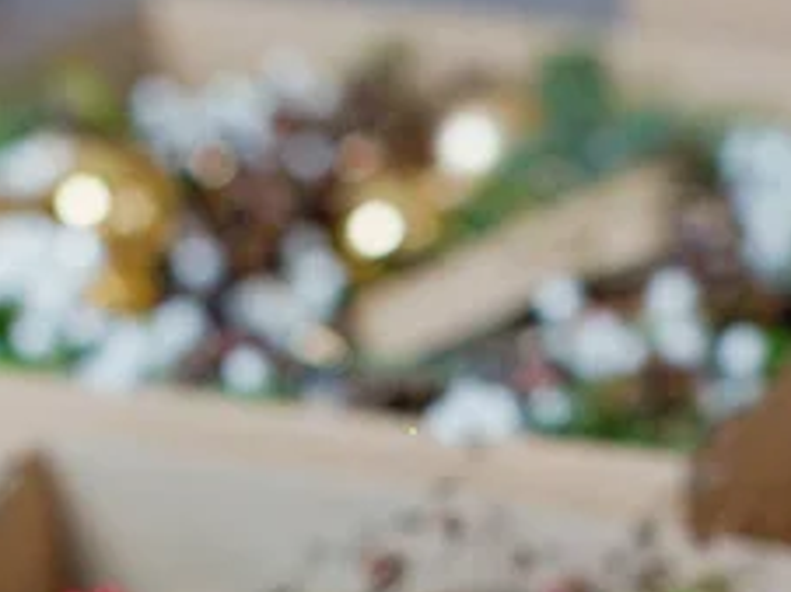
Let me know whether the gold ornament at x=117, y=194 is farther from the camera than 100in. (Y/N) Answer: N
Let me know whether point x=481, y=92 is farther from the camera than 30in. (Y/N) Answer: Y
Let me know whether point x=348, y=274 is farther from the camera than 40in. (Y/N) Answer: Y
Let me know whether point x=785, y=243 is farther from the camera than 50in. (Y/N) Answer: Y
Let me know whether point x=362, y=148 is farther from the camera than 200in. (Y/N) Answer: N
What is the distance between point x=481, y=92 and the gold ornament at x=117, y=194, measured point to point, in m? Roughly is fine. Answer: approx 0.20m
